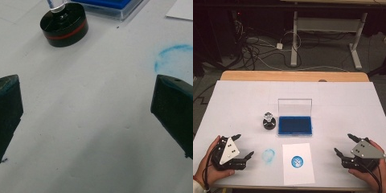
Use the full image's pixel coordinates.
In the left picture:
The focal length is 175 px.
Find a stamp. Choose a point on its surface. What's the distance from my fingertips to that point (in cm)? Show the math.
Where the fingertips would meet: at (85, 88), depth: about 10.8 cm
Stamp: at (63, 27), depth: about 18.1 cm
Forward = object depth - fingertip depth = 18.1 - 10.8 = 7.3 cm
Right of the fingertips: about -2.0 cm
Down from the fingertips: about -6.7 cm
Distance = sqrt(forward^2 + right^2 + down^2) = sqrt(7.3^2 + (-2.0)^2 + (-6.7)^2) = 10.1 cm
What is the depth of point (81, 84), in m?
0.16
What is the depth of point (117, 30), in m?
0.19
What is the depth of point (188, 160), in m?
0.10
